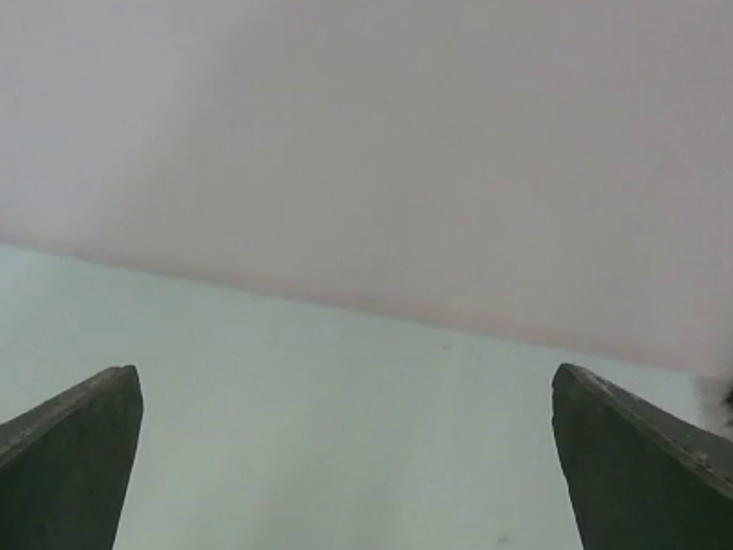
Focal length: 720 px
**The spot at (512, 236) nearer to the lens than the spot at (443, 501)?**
no

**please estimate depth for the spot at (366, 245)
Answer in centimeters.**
70.4

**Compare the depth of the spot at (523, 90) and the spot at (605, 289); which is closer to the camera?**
spot at (523, 90)

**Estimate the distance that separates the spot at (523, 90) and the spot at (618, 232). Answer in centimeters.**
15.9

